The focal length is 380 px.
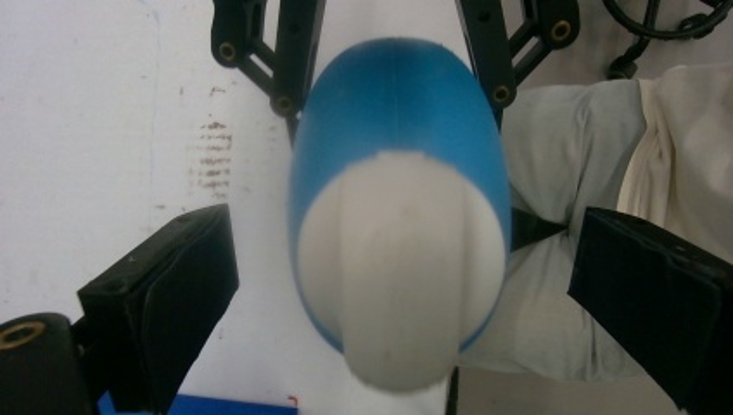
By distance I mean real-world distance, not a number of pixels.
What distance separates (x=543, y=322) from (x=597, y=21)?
2.929 feet

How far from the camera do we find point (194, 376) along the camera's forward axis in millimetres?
365

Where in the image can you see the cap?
[401, 277]

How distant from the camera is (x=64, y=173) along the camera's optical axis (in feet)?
1.186

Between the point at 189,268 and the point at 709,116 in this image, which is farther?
the point at 709,116

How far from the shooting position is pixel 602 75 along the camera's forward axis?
3.227 feet

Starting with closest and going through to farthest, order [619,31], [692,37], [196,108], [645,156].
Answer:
[196,108], [645,156], [692,37], [619,31]

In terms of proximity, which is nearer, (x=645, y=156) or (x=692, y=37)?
(x=645, y=156)

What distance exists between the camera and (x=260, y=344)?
0.362 m

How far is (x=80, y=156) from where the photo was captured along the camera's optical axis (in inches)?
14.20

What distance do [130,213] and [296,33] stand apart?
32.9cm

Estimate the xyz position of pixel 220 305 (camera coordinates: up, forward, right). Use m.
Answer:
(-0.024, 0.091, -0.036)

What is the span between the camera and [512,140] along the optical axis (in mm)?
481

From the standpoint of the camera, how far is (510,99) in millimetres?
120

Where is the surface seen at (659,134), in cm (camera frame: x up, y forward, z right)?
(8.2, 41.5, 32.6)

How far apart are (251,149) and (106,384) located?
0.314 m

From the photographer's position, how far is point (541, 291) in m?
0.487

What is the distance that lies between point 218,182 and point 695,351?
359mm
